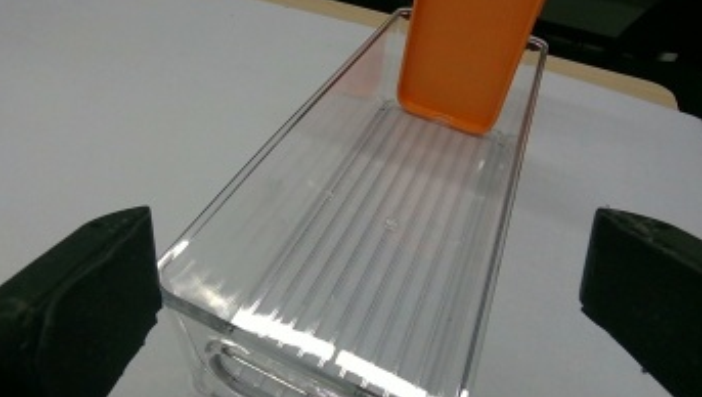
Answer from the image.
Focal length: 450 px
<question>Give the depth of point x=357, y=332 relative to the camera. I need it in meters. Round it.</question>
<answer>0.20</answer>
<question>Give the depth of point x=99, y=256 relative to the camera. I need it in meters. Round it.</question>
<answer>0.07</answer>
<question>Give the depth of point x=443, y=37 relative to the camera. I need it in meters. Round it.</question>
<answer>0.30</answer>
